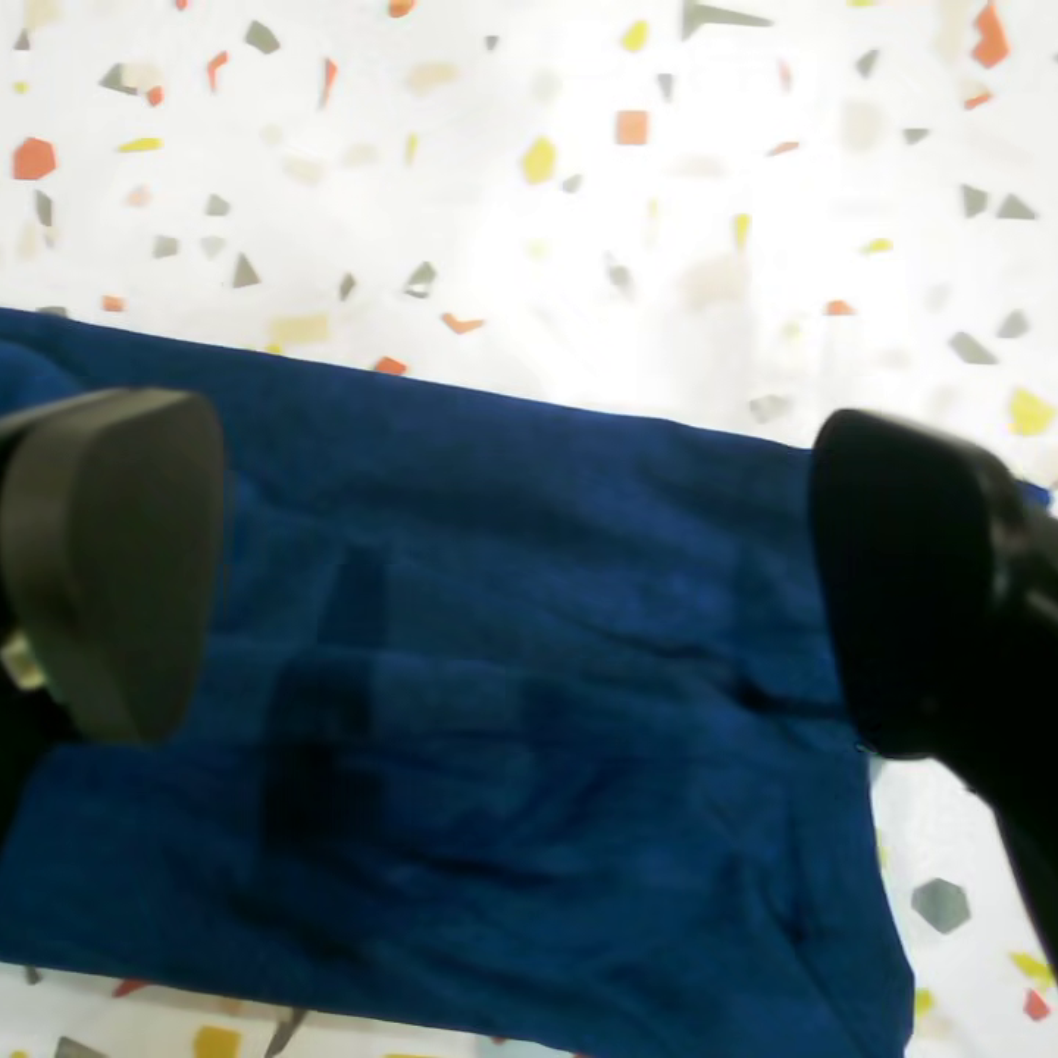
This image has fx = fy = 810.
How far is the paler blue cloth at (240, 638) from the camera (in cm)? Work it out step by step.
Physical span: about 18.0 cm
Edge pixels: (183, 984), (286, 361)
Apparent span = sqrt((286 - 183)^2 + (984 - 361)^2) = 631 px
Distance from the camera = focal length * physical span / apparent span = 810 * 18.0 / 631 = 23.1 cm
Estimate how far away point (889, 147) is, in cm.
20.4
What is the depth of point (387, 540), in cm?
22.2
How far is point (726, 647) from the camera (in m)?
0.21
